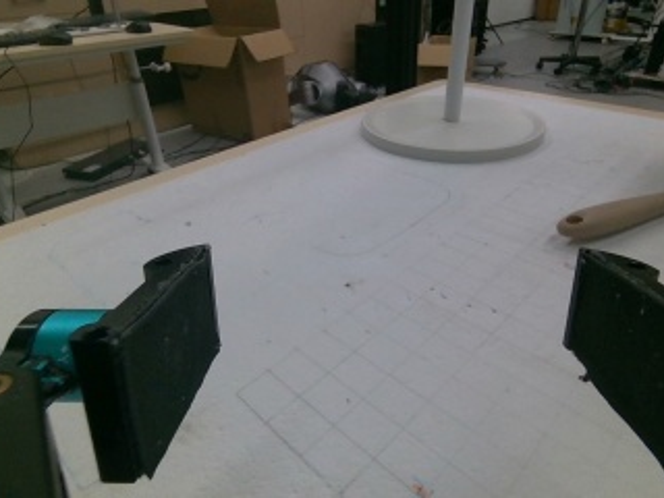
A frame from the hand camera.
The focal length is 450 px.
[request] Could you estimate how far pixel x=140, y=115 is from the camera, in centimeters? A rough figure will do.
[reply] 184 cm.
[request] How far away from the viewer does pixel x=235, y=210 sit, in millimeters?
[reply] 387 mm.
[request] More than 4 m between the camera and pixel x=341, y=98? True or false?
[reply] False.
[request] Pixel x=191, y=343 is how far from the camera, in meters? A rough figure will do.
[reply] 0.09 m.
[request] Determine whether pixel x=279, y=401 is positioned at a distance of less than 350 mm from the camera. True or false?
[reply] True.
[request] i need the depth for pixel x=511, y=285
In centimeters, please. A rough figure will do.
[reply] 28 cm.
